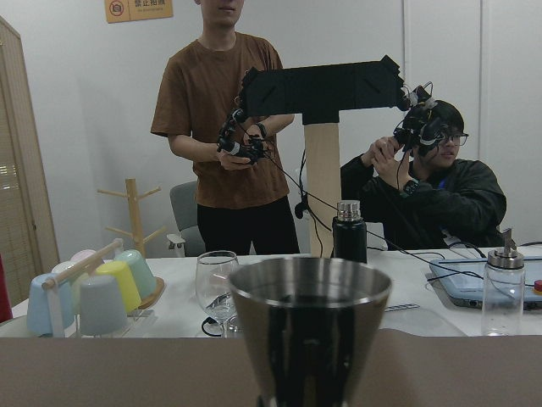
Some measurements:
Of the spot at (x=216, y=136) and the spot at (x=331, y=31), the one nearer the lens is the spot at (x=216, y=136).
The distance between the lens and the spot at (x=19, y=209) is one hundred seventy centimetres.
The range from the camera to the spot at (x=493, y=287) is sixty-four centimetres.
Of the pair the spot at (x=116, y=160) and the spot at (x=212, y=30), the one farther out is the spot at (x=116, y=160).
